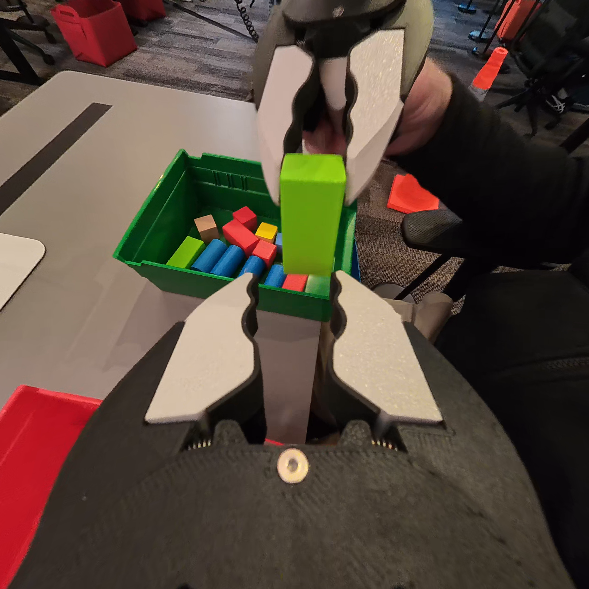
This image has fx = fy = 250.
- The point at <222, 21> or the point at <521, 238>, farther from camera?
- the point at <222, 21>
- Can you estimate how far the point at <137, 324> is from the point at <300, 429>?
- 27.1 centimeters
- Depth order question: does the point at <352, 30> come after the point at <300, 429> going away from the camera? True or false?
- false
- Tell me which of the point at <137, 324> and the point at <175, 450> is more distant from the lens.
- the point at <137, 324>
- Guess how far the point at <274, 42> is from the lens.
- 14.8 centimeters
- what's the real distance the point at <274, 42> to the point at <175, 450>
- 20.8 centimeters
